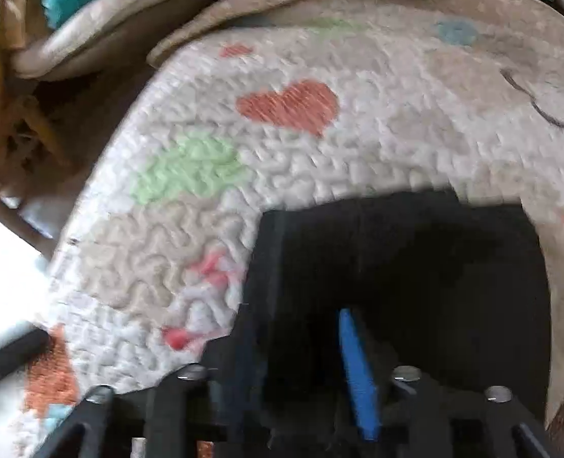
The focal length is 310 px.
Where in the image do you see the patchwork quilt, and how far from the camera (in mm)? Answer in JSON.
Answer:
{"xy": [209, 227], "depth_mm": 228}

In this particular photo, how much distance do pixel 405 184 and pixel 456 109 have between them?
0.114m

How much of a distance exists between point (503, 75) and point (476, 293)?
29.8 cm

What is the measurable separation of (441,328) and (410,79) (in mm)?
254

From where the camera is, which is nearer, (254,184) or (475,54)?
(254,184)

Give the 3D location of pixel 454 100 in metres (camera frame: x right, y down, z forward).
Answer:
(0.170, -0.128, 0.257)

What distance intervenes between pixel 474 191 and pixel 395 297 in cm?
13.0

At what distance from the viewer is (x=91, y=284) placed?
21.9 centimetres

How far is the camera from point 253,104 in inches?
11.10

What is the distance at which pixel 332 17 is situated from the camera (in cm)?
35.8

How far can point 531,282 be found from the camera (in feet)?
0.438

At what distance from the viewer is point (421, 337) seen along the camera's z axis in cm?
13.5

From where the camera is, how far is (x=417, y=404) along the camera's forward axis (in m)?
0.060

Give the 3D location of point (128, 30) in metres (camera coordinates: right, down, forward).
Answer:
(-0.247, -0.314, 0.380)

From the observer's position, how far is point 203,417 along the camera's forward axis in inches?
2.62

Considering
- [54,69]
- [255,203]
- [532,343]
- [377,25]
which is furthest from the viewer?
[54,69]

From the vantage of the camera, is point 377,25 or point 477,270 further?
point 377,25

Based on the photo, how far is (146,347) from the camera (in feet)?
0.624

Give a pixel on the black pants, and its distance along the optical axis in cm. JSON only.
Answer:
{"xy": [428, 257], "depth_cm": 15.2}
